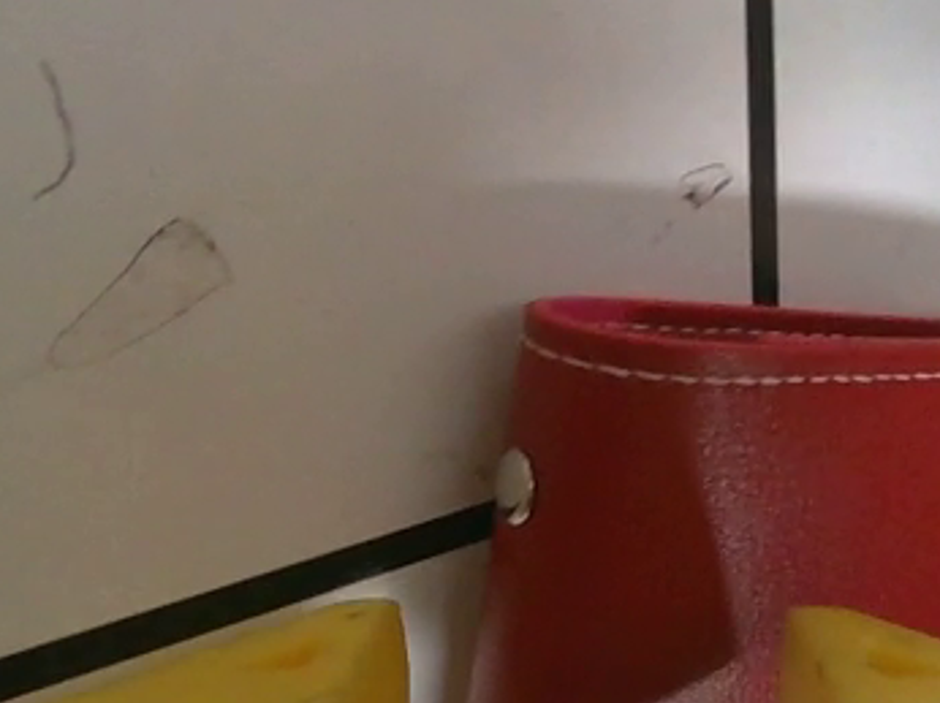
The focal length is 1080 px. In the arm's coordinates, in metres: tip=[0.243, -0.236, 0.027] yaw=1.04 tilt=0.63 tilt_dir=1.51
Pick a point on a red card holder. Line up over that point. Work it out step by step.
Red card holder: at (721, 468)
Where the gripper would land: (578, 641)
Error right in the image ≈ 0.012 m
Error up in the image ≈ 0.015 m
Image right, in the arm's axes = (cos(yaw), sin(yaw)) = (cos(1.04), sin(1.04)) = (0.506, 0.862)
Image up, in the arm's axes = (-sin(yaw), cos(yaw)) = (-0.862, 0.506)
Move = error right * image right + error up * image up = 0.012 * (0.506, 0.862) + 0.015 * (-0.862, 0.506) = (-0.007, 0.018) m
New position = tip + move = (0.243, -0.236) + (-0.007, 0.018) = (0.236, -0.218) m
Length of the move = sqrt((-0.007)^2 + 0.018^2) = 0.019 m
Lined up already (within 0.02 m)? 0.019 < 0.02, so yes
